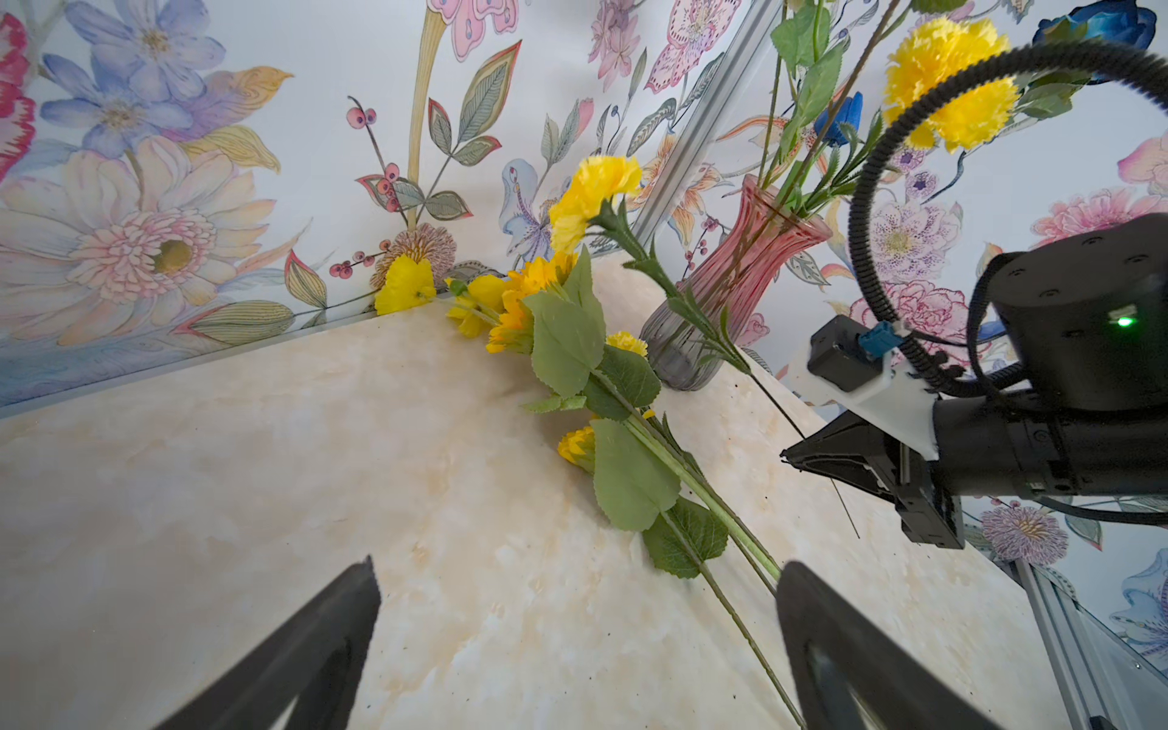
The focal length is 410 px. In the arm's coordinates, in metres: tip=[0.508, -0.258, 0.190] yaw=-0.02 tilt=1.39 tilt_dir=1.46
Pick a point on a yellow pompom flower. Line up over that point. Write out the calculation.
Yellow pompom flower: at (407, 290)
Where the gripper would land: below the picture
Gap right in the picture ≈ -0.106 m
Gap up in the picture ≈ 0.294 m
Picture right, in the arm's axes = (cos(yaw), sin(yaw)) = (cos(-0.02), sin(-0.02)) = (1.000, -0.020)
Picture up, in the arm's axes = (-sin(yaw), cos(yaw)) = (0.020, 1.000)
Move = gap right · picture right + gap up · picture up = -0.106 · (1.000, -0.020) + 0.294 · (0.020, 1.000) = (-0.100, 0.296) m
Target = tip + move = (0.508, -0.258) + (-0.100, 0.296) = (0.408, 0.038) m
Length of the move = √((-0.100)² + 0.296²) = 0.312 m
Lined up before moving (within 0.02 m)? 0.312 ≥ 0.02, so no
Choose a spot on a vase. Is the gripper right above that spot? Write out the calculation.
Vase: at (732, 277)
Where the gripper would land: below the picture
Gap right in the picture ≈ 0.188 m
Gap up in the picture ≈ 0.334 m
Picture right, in the arm's axes = (cos(yaw), sin(yaw)) = (cos(-0.02), sin(-0.02)) = (1.000, -0.020)
Picture up, in the arm's axes = (-sin(yaw), cos(yaw)) = (0.020, 1.000)
Move = gap right · picture right + gap up · picture up = 0.188 · (1.000, -0.020) + 0.334 · (0.020, 1.000) = (0.195, 0.330) m
Target = tip + move = (0.508, -0.258) + (0.195, 0.330) = (0.703, 0.072) m
Length of the move = √(0.195² + 0.330²) = 0.383 m
Lined up (within 0.02 m)? 0.383 ≥ 0.02, so no
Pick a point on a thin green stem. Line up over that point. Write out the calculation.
Thin green stem: at (691, 553)
Where the gripper would land: below the picture
Gap right in the picture ≈ 0.161 m
Gap up in the picture ≈ 0.111 m
Picture right, in the arm's axes = (cos(yaw), sin(yaw)) = (cos(-0.02), sin(-0.02)) = (1.000, -0.020)
Picture up, in the arm's axes = (-sin(yaw), cos(yaw)) = (0.020, 1.000)
Move = gap right · picture right + gap up · picture up = 0.161 · (1.000, -0.020) + 0.111 · (0.020, 1.000) = (0.163, 0.108) m
Target = tip + move = (0.508, -0.258) + (0.163, 0.108) = (0.671, -0.150) m
Length of the move = √(0.163² + 0.108²) = 0.196 m
Lined up before moving (within 0.02 m)? 0.196 ≥ 0.02, so no
